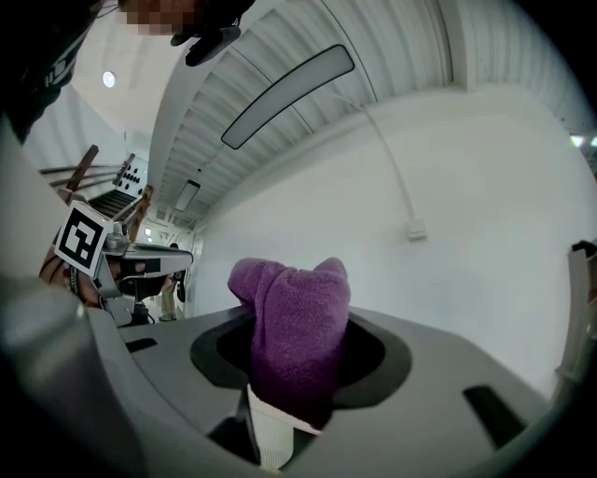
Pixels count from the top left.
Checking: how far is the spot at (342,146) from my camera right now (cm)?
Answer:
96 centimeters
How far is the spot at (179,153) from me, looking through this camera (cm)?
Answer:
137 centimeters
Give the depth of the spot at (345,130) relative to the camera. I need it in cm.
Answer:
99 centimeters
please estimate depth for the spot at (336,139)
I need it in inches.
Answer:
40 inches
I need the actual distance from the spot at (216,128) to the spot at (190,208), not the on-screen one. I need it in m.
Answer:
1.96 meters
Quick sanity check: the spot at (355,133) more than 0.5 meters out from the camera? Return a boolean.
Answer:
true
